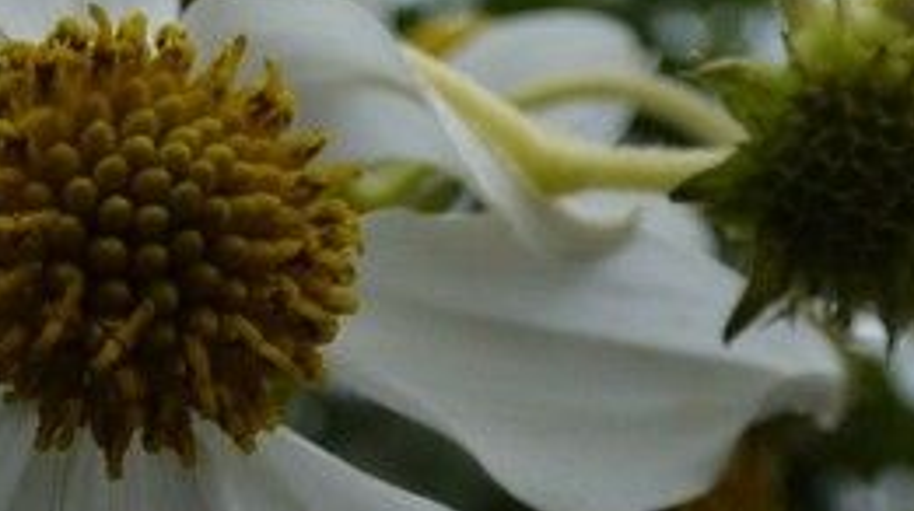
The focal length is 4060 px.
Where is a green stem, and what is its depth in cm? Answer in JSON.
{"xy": [555, 148], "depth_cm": 14.8}
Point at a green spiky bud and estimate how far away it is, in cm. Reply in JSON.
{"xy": [905, 159], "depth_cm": 14.4}
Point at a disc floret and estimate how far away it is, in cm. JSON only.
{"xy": [134, 236], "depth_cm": 14.8}
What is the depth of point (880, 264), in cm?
14.5
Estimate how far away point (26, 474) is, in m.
0.146
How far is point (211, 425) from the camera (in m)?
0.148
